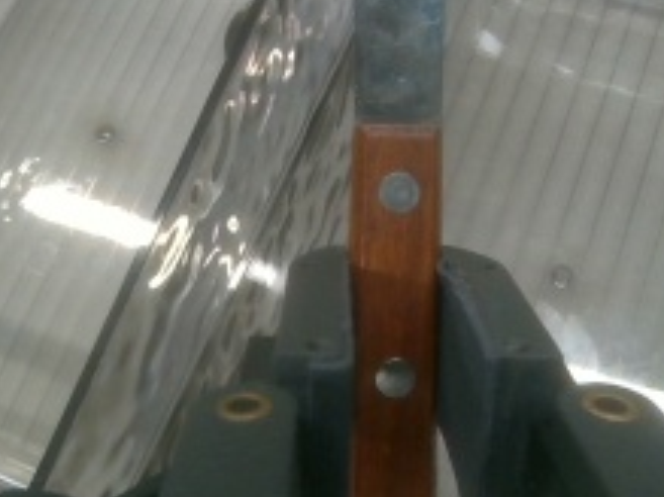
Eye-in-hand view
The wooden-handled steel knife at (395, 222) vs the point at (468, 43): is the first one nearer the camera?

Yes

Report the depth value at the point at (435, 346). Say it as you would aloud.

Nine centimetres

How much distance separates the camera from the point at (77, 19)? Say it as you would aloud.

Twenty-eight centimetres

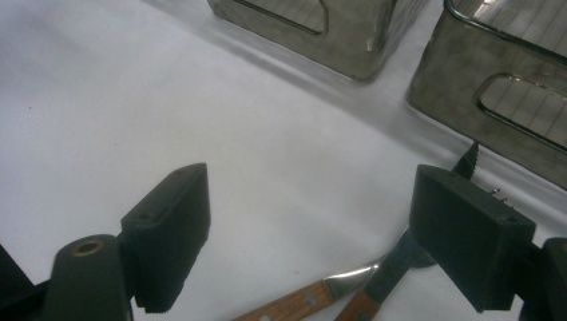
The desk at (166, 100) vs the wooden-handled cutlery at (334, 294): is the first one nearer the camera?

No

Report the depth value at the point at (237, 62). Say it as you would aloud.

Twenty-three centimetres

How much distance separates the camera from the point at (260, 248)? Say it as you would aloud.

Eighteen centimetres

